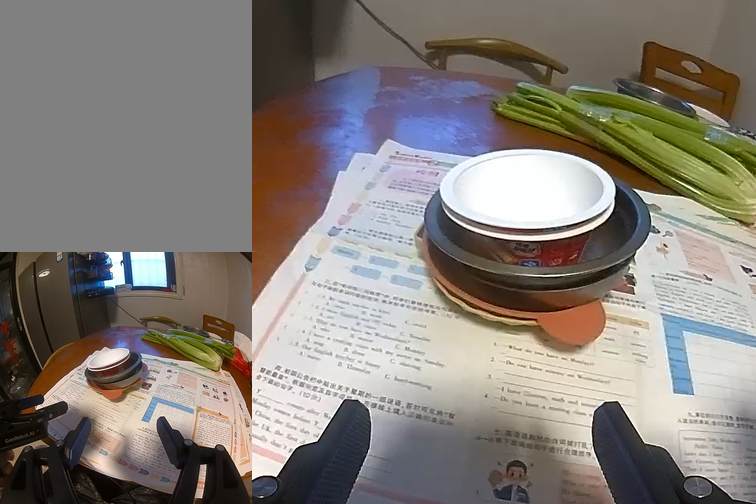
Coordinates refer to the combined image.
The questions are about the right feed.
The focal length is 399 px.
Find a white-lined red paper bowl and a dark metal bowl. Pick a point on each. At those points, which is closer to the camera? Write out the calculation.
White-lined red paper bowl: at (528, 197), depth ≈ 26.4 cm
Dark metal bowl: at (537, 295), depth ≈ 22.1 cm
Depths: 22.1 < 26.4
Closer to the camera: dark metal bowl
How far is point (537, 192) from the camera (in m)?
0.265
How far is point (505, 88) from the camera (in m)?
0.658
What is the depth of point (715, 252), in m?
0.374
